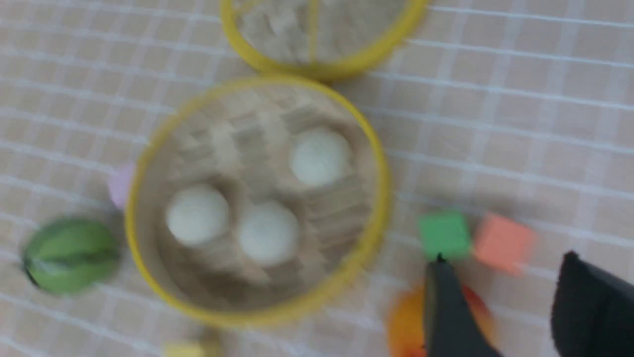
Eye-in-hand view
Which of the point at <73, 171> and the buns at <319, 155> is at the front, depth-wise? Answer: The nearer one is the buns at <319, 155>.
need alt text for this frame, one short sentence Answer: A blurry overhead view of a round steamer-like basket with three white bun-like items, surrounded by colourful objects on a table.
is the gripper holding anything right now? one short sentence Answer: No, the gap between the dark fingers looks empty.
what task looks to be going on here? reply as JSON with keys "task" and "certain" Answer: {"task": "possibly moving bun-like items into or out of a round basket", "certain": false}
